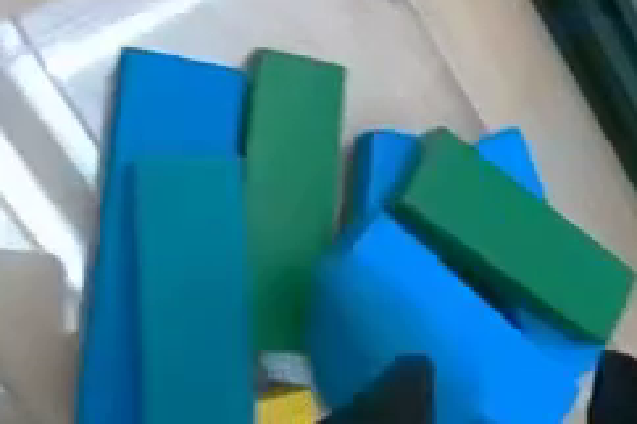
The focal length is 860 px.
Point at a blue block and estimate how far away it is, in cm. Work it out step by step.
Position in the image: (188, 185)
Edges: (136, 322), (250, 318)
Apparent size = √((250 − 136)² + (322 − 318)²) = 114 px
Physical size ≈ 2.4 cm
Distance from the camera = focal length × physical size ÷ apparent size = 860 × 2.4 ÷ 114 = 18.1 cm
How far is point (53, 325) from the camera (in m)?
0.201
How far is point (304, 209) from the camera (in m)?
0.214
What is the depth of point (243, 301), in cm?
19.2
